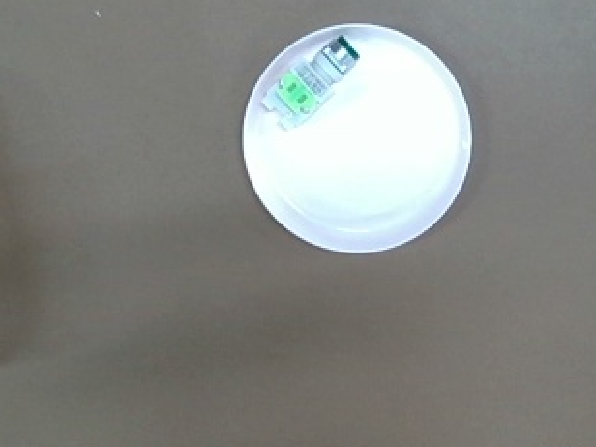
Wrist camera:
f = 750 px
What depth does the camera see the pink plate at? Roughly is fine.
Approximately 0.62 metres.
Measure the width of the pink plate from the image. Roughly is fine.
Approximately 0.19 metres.
